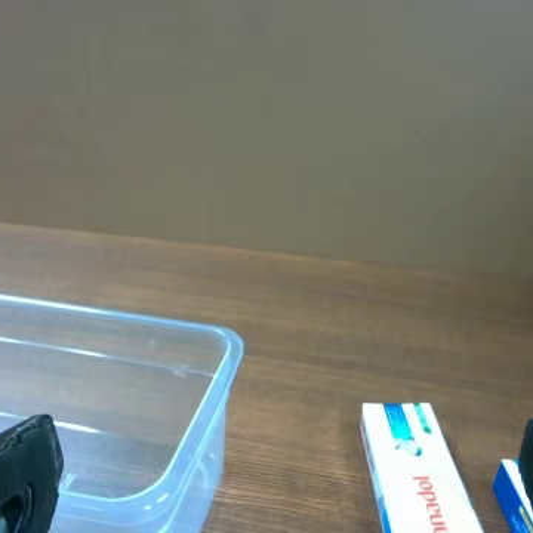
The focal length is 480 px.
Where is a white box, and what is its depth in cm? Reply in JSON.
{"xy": [419, 473], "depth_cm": 30.0}
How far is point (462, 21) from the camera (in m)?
0.500
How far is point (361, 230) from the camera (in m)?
0.618
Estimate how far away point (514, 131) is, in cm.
54.1
